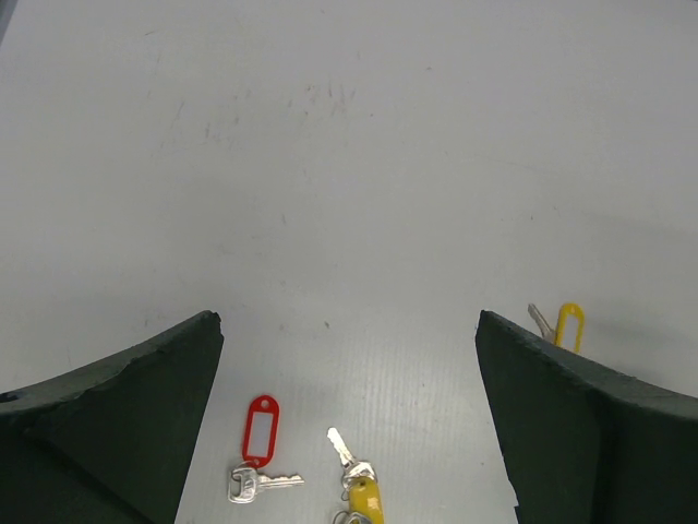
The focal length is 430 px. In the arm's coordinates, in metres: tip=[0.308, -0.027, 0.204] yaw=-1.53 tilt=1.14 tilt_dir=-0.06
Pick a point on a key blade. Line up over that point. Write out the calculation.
Key blade: at (347, 459)
Spot straight below the gripper: (303, 348)
Gap right in the image: about 0.035 m
Gap up in the image: about -0.079 m
Image right, in the arm's axes = (cos(yaw), sin(yaw)) = (cos(-1.53), sin(-1.53)) = (0.041, -0.999)
Image up, in the arm's axes = (-sin(yaw), cos(yaw)) = (0.999, 0.041)
Move = gap right * image right + gap up * image up = 0.035 * (0.041, -0.999) + (-0.079) * (0.999, 0.041) = (-0.077, -0.038) m
Target = tip + move = (0.308, -0.027) + (-0.077, -0.038) = (0.231, -0.065) m
Length of the move = sqrt((-0.077)^2 + (-0.038)^2) = 0.086 m
Lined up already (within 0.02 m)? 0.086 >= 0.02, so no
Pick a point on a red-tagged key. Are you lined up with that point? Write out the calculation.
Red-tagged key: at (263, 415)
Spot straight below the gripper: (303, 348)
Gap right in the image: about -0.027 m
Gap up in the image: about -0.048 m
Image right, in the arm's axes = (cos(yaw), sin(yaw)) = (cos(-1.53), sin(-1.53)) = (0.041, -0.999)
Image up, in the arm's axes = (-sin(yaw), cos(yaw)) = (0.999, 0.041)
Move = gap right * image right + gap up * image up = -0.027 * (0.041, -0.999) + (-0.048) * (0.999, 0.041) = (-0.049, 0.025) m
Target = tip + move = (0.308, -0.027) + (-0.049, 0.025) = (0.259, -0.002) m
Length of the move = sqrt((-0.049)^2 + 0.025^2) = 0.055 m
Lined up (within 0.02 m)? 0.055 >= 0.02, so no
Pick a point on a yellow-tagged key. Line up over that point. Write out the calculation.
Yellow-tagged key: at (364, 493)
Spot straight below the gripper: (303, 348)
Gap right in the image: about 0.047 m
Gap up in the image: about -0.103 m
Image right, in the arm's axes = (cos(yaw), sin(yaw)) = (cos(-1.53), sin(-1.53)) = (0.041, -0.999)
Image up, in the arm's axes = (-sin(yaw), cos(yaw)) = (0.999, 0.041)
Move = gap right * image right + gap up * image up = 0.047 * (0.041, -0.999) + (-0.103) * (0.999, 0.041) = (-0.101, -0.051) m
Target = tip + move = (0.308, -0.027) + (-0.101, -0.051) = (0.207, -0.078) m
Length of the move = sqrt((-0.101)^2 + (-0.051)^2) = 0.113 m
Lined up already (within 0.02 m)? 0.113 >= 0.02, so no
